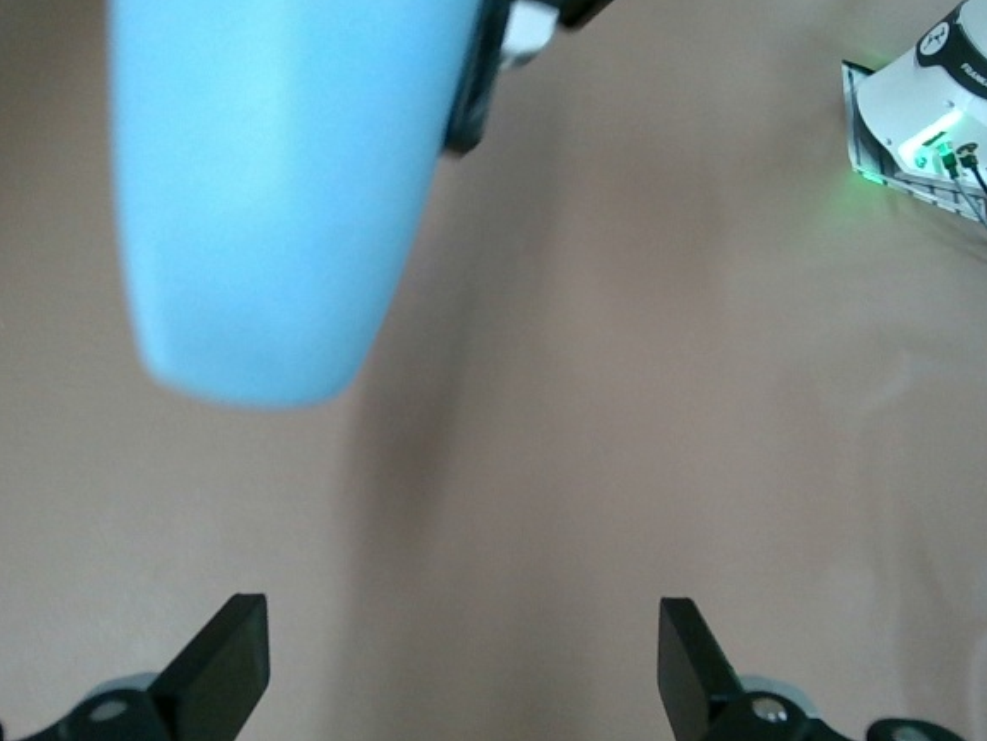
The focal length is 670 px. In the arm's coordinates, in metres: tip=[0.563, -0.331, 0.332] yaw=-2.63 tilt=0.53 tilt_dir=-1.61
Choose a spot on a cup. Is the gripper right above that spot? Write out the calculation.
Cup: at (283, 165)
Going straight down, the gripper lands at: (351, 607)
Error right in the picture ≈ -0.055 m
Error up in the picture ≈ 0.117 m
Picture right, in the arm's axes = (cos(yaw), sin(yaw)) = (cos(-2.63), sin(-2.63)) = (-0.872, -0.490)
Picture up, in the arm's axes = (-sin(yaw), cos(yaw)) = (0.490, -0.872)
Move = error right * picture right + error up * picture up = -0.055 * (-0.872, -0.490) + 0.117 * (0.490, -0.872) = (0.105, -0.075) m
New position = tip + move = (0.563, -0.331) + (0.105, -0.075) = (0.668, -0.406) m
Distance to move = sqrt(0.105^2 + (-0.075)^2) = 0.129 m
Lined up (within 0.02 m)? 0.129 >= 0.02, so no
